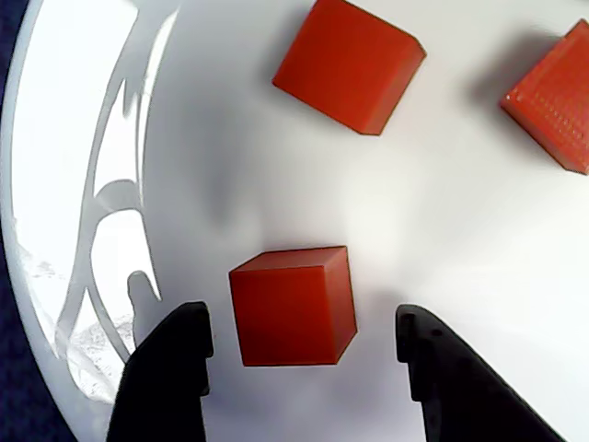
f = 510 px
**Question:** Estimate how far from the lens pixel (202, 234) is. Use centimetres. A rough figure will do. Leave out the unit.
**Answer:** 12

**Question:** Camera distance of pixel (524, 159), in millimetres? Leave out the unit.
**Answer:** 101

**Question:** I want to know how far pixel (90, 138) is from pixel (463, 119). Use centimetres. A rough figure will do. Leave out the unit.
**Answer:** 10

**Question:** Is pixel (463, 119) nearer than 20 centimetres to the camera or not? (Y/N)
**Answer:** Y

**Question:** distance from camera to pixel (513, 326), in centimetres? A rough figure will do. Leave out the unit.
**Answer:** 10

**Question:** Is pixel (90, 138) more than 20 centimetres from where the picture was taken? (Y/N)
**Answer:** N

